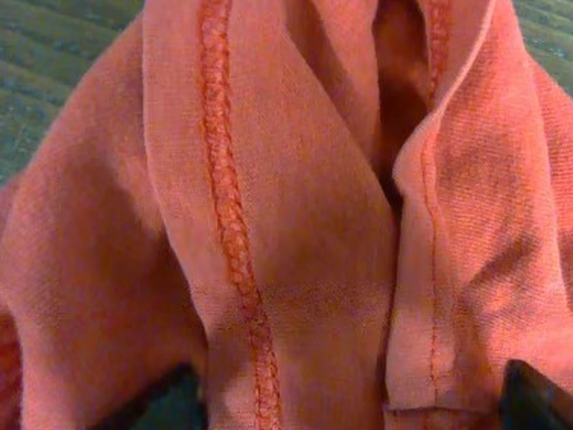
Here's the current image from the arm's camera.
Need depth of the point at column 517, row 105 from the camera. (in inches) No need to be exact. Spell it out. three inches
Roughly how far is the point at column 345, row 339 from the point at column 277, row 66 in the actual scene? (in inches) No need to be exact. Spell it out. two inches
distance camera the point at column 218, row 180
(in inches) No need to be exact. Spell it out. three inches
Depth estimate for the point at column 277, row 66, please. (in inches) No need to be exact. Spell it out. three inches
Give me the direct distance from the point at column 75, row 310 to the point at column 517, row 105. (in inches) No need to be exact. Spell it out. three inches
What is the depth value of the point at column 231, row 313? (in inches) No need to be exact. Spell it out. three inches
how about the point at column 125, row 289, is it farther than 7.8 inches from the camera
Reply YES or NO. NO
